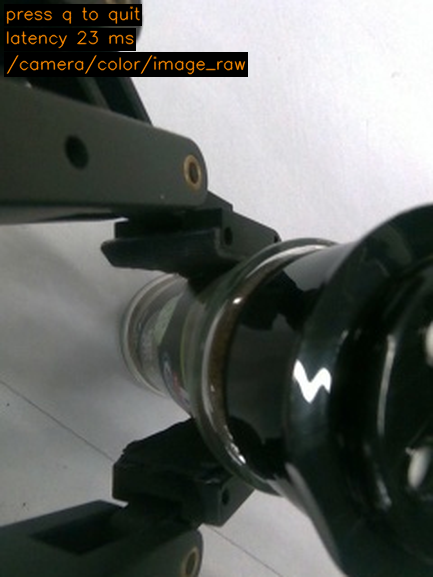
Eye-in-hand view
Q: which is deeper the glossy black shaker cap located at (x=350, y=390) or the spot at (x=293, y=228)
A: the spot at (x=293, y=228)
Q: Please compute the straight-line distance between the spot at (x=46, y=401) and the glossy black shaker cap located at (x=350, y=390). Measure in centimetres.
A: 11 cm
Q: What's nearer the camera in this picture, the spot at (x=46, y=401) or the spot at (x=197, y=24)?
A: the spot at (x=46, y=401)
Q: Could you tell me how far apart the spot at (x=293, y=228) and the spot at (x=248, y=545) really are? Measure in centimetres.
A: 12 cm
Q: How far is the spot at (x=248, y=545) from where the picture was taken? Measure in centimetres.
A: 14 cm
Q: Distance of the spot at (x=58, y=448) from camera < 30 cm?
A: yes
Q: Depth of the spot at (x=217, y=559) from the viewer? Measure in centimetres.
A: 14 cm
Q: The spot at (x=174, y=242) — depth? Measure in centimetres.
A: 6 cm
